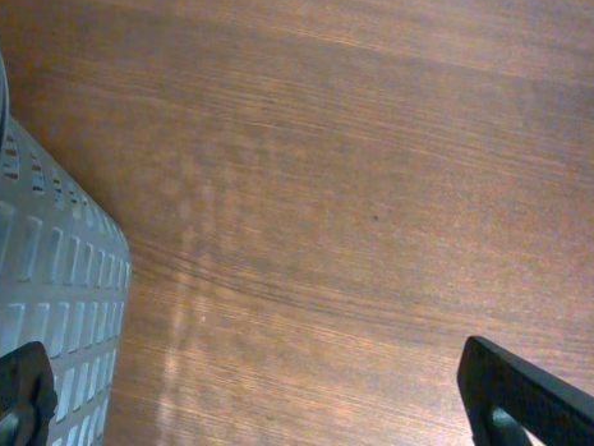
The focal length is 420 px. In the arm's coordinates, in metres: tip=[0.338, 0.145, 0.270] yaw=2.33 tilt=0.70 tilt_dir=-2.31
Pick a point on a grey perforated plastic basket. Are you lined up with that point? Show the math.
Grey perforated plastic basket: pixel (28, 262)
Spot straight below the gripper: (274, 330)
Gap right in the image ≈ -0.102 m
Gap up in the image ≈ 0.032 m
Image right, in the arm's axes = (cos(yaw), sin(yaw)) = (cos(2.33), sin(2.33)) = (-0.688, 0.725)
Image up, in the arm's axes = (-sin(yaw), cos(yaw)) = (-0.725, -0.688)
Move = gap right · image right + gap up · image up = -0.102 · (-0.688, 0.725) + 0.032 · (-0.725, -0.688) = (0.047, -0.096) m
Target = tip + move = (0.338, 0.145) + (0.047, -0.096) = (0.385, 0.049) m
Distance to move = √(0.047² + (-0.096)²) = 0.107 m
Lined up (within 0.02 m)? 0.107 ≥ 0.02, so no
